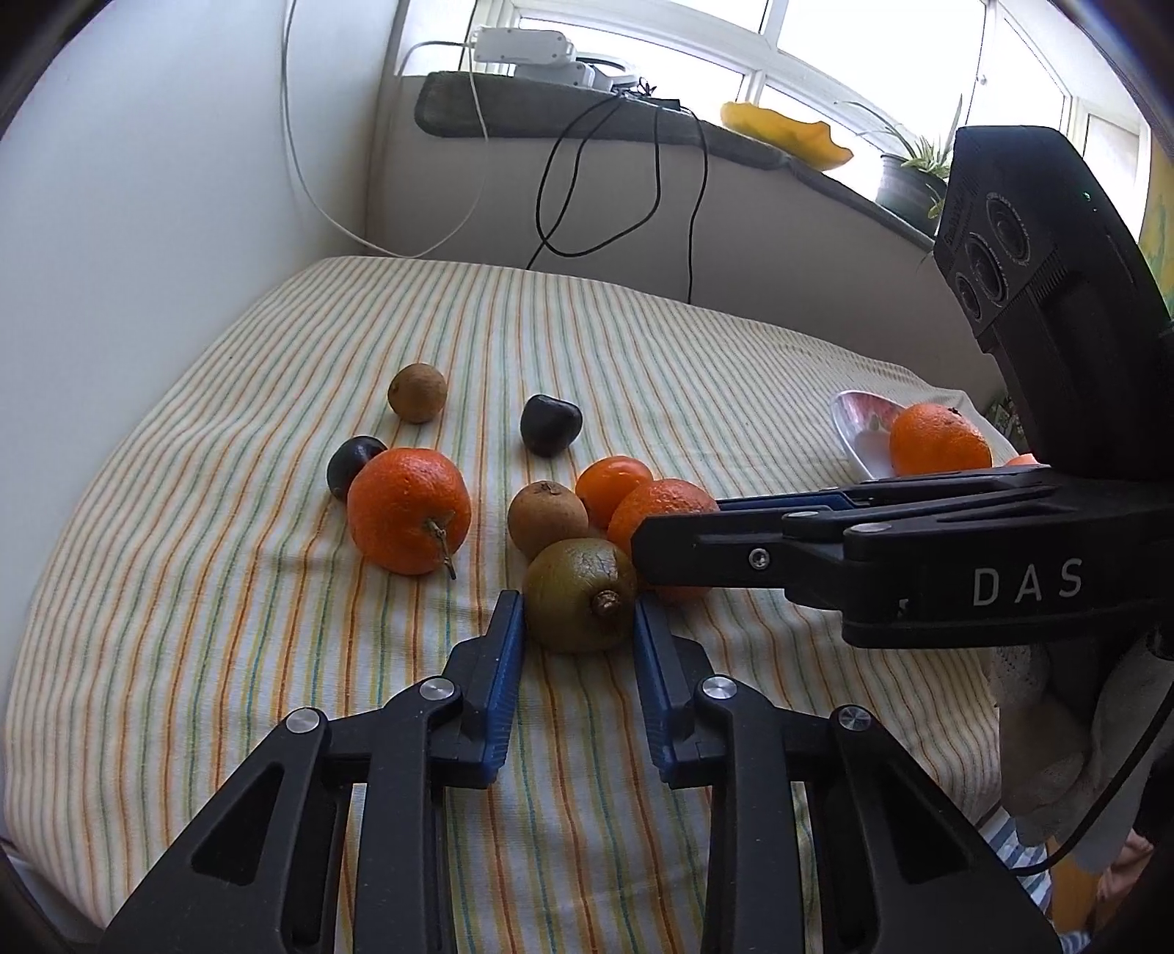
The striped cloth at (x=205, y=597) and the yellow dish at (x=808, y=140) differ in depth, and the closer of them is the striped cloth.
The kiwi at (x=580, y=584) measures 0.03 m across.
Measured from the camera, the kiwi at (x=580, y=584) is 0.11 m away.
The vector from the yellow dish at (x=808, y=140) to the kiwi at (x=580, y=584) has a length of 0.58 m.
